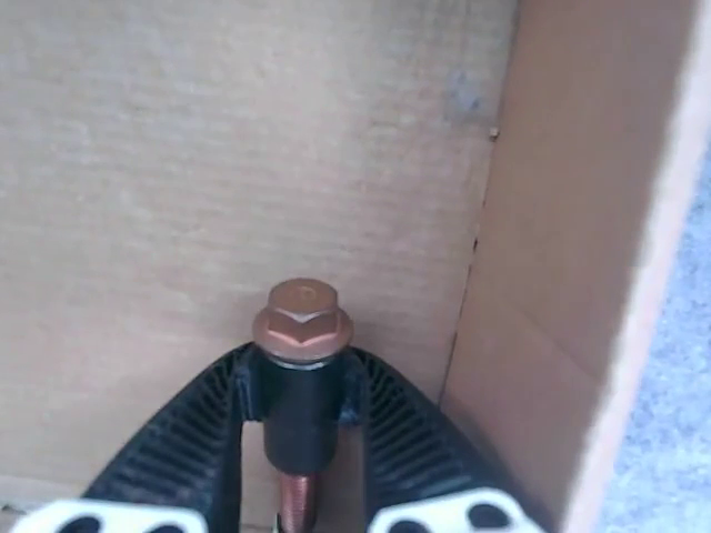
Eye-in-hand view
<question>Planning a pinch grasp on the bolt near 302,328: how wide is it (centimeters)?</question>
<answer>Just about 1.9 cm.</answer>
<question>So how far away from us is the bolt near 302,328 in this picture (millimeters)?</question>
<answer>About 103 mm.</answer>
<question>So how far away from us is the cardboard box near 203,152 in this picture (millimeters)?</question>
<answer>It's 134 mm away.</answer>
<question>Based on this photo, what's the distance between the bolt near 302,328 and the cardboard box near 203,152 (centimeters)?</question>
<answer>It's about 6.0 cm.</answer>
